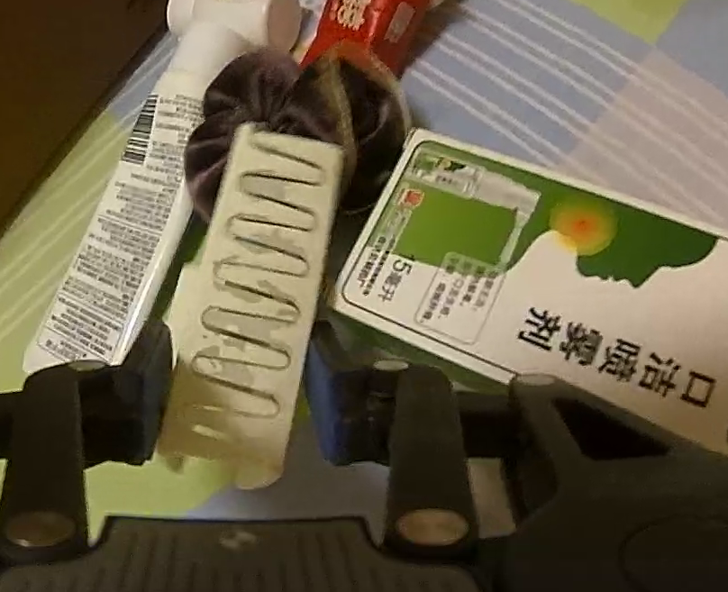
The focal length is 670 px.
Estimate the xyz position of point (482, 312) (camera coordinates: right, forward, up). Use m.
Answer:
(0.028, 0.159, -0.004)

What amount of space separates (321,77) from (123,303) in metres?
0.097

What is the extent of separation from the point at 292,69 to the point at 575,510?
15.9cm

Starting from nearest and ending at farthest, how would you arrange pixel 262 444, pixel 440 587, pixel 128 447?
pixel 440 587 → pixel 128 447 → pixel 262 444

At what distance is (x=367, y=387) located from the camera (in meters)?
0.109

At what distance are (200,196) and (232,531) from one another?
0.136 meters

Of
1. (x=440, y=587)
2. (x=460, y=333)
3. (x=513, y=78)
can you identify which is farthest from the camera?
(x=513, y=78)

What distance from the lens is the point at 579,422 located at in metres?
0.093

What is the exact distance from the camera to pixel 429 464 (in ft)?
0.266

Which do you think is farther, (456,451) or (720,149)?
(720,149)

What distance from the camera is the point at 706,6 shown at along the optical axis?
0.205 meters

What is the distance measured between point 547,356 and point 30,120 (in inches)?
7.88

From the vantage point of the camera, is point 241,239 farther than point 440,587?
Yes

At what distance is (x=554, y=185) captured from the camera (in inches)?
6.51

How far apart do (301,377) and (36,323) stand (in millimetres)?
134

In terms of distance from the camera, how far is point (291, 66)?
0.193 m

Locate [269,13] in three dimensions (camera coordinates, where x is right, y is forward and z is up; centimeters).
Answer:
(-3.2, 22.0, 9.9)

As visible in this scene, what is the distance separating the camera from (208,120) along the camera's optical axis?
0.616 feet

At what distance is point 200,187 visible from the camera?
0.185m

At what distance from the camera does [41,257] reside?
234 mm

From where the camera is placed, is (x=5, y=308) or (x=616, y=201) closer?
(x=616, y=201)

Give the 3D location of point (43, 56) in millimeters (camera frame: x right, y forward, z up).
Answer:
(-117, 214, 86)

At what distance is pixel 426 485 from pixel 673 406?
0.090 metres
